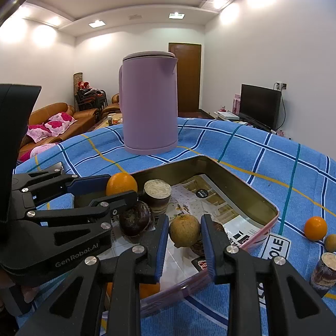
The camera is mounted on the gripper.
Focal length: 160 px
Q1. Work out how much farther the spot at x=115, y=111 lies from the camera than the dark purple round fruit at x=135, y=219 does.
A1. The spot at x=115, y=111 sits 289.9cm further back.

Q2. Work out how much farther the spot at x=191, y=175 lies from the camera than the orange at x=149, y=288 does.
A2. The spot at x=191, y=175 sits 16.3cm further back.

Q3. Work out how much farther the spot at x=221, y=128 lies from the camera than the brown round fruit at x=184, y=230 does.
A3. The spot at x=221, y=128 sits 25.1cm further back.

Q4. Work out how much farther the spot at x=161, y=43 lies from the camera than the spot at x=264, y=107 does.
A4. The spot at x=161, y=43 sits 179.0cm further back.

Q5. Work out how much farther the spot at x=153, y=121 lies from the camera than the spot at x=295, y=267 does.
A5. The spot at x=153, y=121 sits 21.8cm further back.

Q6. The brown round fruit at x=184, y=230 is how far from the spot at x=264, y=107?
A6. Close to 188.3cm.

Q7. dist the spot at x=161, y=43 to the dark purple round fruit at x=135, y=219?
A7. Estimated: 458.8cm.

